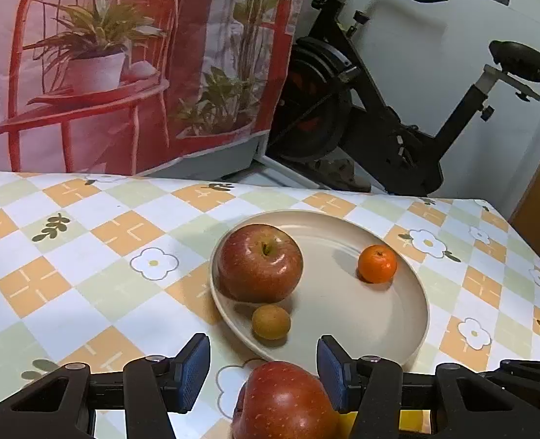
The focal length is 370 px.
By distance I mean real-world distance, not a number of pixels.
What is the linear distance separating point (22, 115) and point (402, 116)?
1324 millimetres

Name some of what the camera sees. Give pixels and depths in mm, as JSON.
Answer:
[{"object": "small brownish fruit", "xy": [272, 322], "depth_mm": 258}, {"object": "red apple", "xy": [260, 263], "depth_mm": 265}, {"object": "table", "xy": [25, 268], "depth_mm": 275}, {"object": "small orange", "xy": [377, 263], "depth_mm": 333}, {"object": "beige plate", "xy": [367, 312], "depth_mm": 314}]

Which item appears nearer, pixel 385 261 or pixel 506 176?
pixel 385 261

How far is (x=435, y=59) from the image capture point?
4.019 ft

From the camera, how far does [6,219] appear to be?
31.9 centimetres

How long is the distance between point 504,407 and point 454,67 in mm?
1445

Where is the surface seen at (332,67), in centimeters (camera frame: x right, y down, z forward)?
(22.1, -54.2, 120.3)

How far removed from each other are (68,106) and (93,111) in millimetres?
68

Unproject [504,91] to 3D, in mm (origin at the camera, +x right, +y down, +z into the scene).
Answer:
(877, -504, 1108)

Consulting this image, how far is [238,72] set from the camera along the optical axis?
1.062 m

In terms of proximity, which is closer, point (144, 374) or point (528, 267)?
point (144, 374)

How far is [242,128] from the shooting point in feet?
4.022

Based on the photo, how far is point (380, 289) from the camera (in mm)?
339

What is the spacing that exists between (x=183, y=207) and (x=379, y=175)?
1.044 metres

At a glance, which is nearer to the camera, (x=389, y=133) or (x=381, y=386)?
(x=381, y=386)

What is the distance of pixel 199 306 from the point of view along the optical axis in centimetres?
28.7

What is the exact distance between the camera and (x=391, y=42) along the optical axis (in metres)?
1.310

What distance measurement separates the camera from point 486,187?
1293 mm
